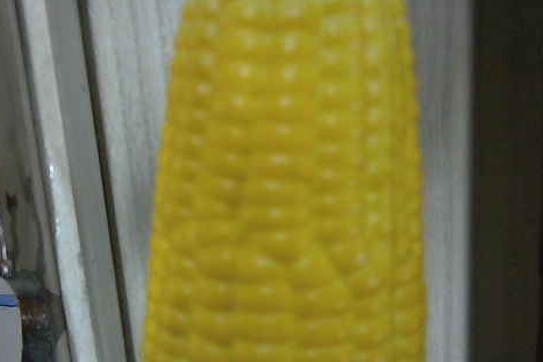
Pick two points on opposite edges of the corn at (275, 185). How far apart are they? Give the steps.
Physical size ≈ 4.4 cm
Opposite edges: (157, 185), (421, 185)
Apparent size = 421 - 157 = 264 px
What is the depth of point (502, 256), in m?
0.157
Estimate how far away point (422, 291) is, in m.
0.092
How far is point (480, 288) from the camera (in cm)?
16.8
